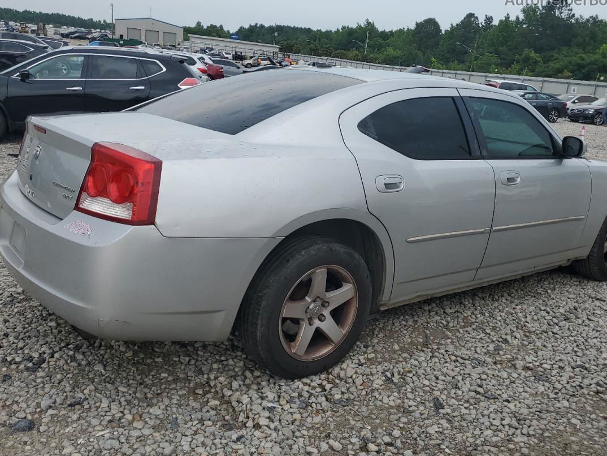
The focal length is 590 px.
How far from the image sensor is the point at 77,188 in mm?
2641

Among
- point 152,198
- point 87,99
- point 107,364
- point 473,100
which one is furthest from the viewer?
point 87,99

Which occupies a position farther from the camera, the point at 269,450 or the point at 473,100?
the point at 473,100

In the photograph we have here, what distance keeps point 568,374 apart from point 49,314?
10.2ft

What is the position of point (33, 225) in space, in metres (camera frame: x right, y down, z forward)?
(-1.24, -0.01, 2.76)

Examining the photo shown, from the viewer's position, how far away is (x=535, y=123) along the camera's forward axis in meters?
4.23

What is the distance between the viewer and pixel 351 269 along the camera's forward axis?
3.06 meters

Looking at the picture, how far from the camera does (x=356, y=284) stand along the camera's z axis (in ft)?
10.2

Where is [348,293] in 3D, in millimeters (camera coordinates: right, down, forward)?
(236, 345, 3108)

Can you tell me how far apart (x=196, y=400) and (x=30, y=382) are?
814 mm

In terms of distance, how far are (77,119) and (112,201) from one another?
0.82m

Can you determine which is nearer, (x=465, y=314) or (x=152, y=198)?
(x=152, y=198)

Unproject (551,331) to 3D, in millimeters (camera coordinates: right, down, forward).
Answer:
(1711, 715, 4030)

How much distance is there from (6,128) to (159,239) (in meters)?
8.48

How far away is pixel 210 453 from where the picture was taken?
2.54 metres

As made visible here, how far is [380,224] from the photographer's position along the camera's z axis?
3127 millimetres

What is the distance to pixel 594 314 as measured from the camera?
4.38 meters

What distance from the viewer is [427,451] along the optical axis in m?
2.66

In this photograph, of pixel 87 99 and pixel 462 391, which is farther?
pixel 87 99

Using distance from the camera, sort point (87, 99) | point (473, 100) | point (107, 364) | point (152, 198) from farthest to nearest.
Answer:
point (87, 99) → point (473, 100) → point (107, 364) → point (152, 198)

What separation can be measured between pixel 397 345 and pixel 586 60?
73.5m

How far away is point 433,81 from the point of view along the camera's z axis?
3.79 meters

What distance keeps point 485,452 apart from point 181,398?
1.46 metres
